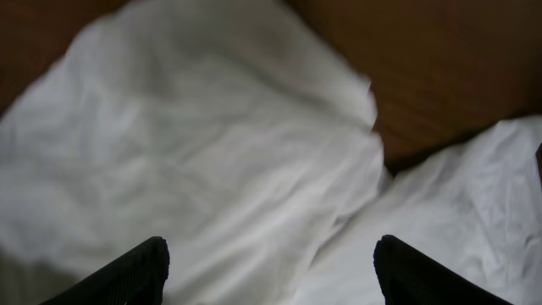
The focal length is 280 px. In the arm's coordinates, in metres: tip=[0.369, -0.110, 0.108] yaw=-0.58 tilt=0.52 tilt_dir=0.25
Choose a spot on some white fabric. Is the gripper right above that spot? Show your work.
White fabric: at (458, 207)
Where the gripper would land: (214, 185)
Gap right in the image ≈ 0.243 m
Gap up in the image ≈ -0.036 m
Image right, in the arm's axes = (cos(yaw), sin(yaw)) = (cos(-0.58), sin(-0.58)) = (0.836, -0.548)
Image up, in the arm's axes = (-sin(yaw), cos(yaw)) = (0.548, 0.836)
Move = gap right × image right + gap up × image up = 0.243 × (0.836, -0.548) + (-0.036) × (0.548, 0.836) = (0.183, -0.163) m
New position = tip + move = (0.369, -0.110) + (0.183, -0.163) = (0.552, -0.273) m
Distance to move = √(0.183² + (-0.163)²) = 0.245 m
Lined up (within 0.02 m)? 0.245 ≥ 0.02, so no
